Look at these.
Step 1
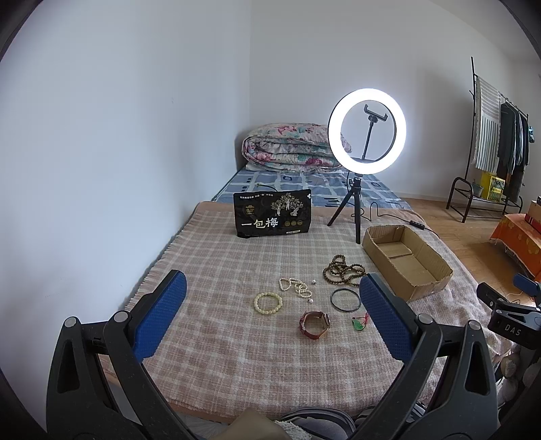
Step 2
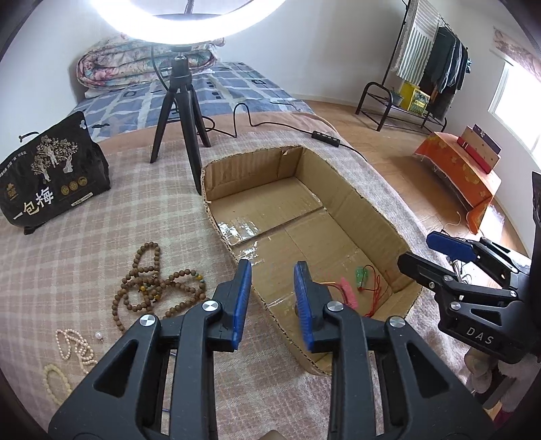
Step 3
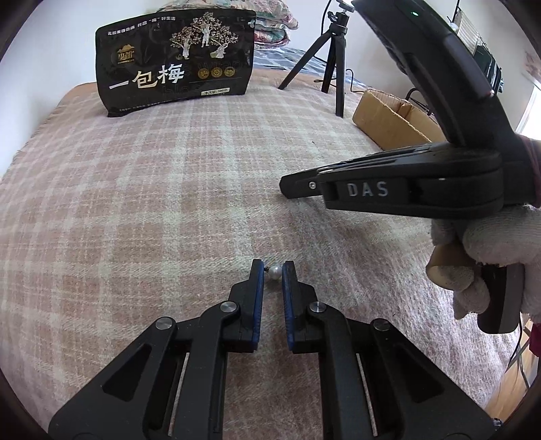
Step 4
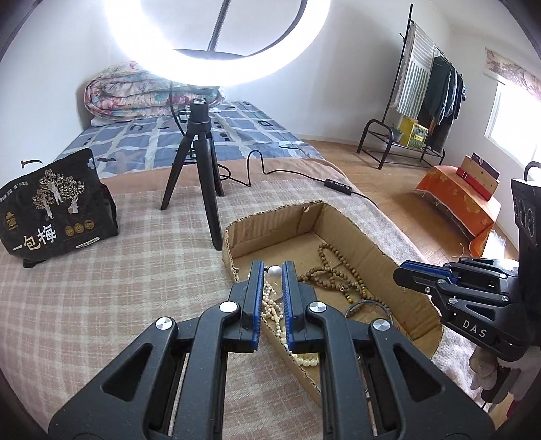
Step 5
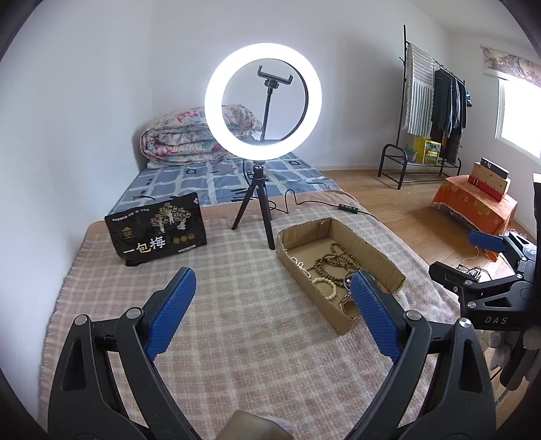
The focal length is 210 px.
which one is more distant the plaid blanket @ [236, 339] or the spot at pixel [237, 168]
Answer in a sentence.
The spot at pixel [237, 168] is deeper.
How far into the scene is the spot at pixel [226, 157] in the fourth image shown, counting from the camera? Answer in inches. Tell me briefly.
21.5 inches, roughly.
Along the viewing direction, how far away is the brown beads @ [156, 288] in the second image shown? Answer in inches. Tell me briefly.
Estimated at 7.6 inches.
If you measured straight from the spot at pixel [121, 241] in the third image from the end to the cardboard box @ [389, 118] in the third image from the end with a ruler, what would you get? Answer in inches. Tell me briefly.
approx 12.4 inches
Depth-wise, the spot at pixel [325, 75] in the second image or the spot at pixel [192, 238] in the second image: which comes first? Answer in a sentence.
The spot at pixel [192, 238] in the second image is in front.
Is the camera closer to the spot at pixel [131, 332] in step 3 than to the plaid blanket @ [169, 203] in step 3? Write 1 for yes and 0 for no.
1
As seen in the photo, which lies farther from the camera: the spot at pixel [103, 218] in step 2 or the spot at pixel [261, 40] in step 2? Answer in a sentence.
It would be the spot at pixel [261, 40] in step 2.
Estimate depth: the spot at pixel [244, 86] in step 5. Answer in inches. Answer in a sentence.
The camera is 56.9 inches from the spot at pixel [244, 86] in step 5.
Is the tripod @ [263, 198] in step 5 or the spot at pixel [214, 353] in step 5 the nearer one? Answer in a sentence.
The spot at pixel [214, 353] in step 5 is in front.
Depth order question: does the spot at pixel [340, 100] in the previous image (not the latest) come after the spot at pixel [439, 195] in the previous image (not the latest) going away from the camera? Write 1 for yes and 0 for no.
1
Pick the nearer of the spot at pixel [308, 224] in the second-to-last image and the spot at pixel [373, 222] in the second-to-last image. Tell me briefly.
The spot at pixel [308, 224] in the second-to-last image.
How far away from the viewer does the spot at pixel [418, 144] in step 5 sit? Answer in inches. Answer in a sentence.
It's 68.8 inches away.
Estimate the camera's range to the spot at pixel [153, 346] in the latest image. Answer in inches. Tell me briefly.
About 2.3 inches.
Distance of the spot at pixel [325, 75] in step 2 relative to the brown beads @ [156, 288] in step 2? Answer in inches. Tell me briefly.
78.3 inches or so.
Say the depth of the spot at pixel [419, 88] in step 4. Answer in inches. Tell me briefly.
Close to 52.6 inches.
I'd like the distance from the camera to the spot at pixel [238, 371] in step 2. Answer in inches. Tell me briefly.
Maybe 6.1 inches.
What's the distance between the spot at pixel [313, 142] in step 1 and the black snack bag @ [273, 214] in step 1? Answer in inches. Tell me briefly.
About 33.7 inches.
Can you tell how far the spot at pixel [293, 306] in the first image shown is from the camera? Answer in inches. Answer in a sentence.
I'd estimate 15.9 inches.
